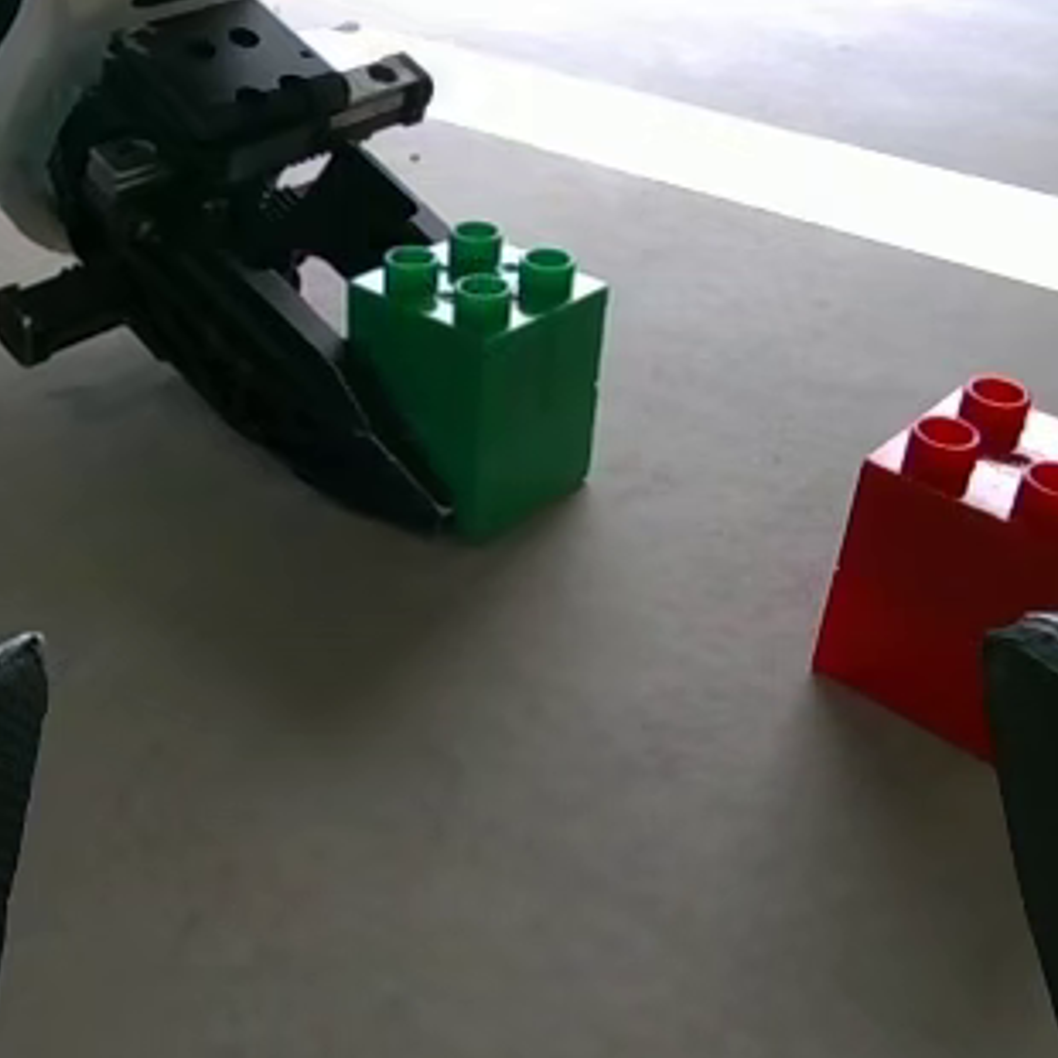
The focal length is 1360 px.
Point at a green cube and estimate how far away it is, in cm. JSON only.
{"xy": [486, 387], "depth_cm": 21.8}
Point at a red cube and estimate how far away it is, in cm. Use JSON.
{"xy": [988, 561], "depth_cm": 17.9}
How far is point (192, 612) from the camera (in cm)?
21.1
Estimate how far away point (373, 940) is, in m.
0.161
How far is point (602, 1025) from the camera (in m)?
0.152
